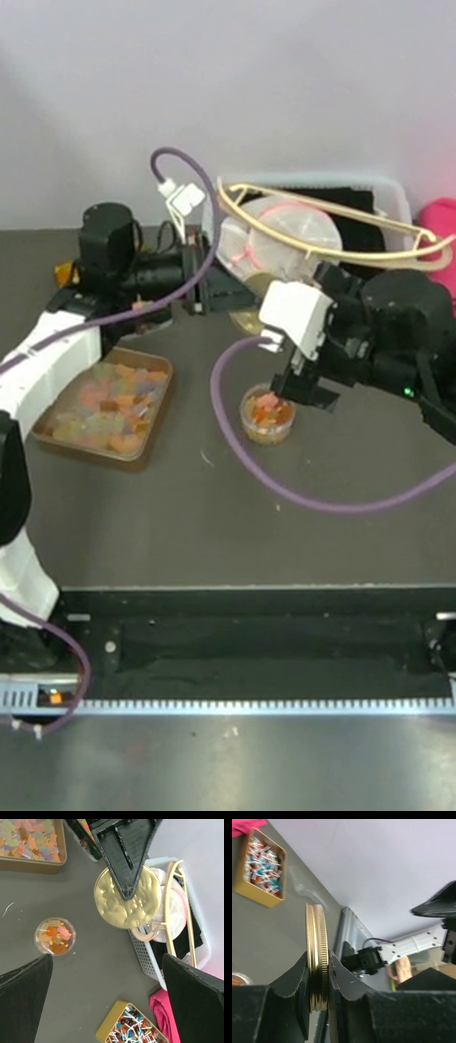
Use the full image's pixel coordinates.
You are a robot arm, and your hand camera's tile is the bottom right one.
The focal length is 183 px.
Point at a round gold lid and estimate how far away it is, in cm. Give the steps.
Pixel: (317, 926)
Endpoints: (307, 957), (327, 957)
Size in pixels = 327 − 307 = 20 px
True size ≈ 1.2 cm
Depth = focal length × true size ÷ size in pixels = 183 × 1.2 ÷ 20 = 11.0 cm
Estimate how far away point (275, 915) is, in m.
0.502
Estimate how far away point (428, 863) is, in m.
0.655
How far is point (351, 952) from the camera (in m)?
0.729
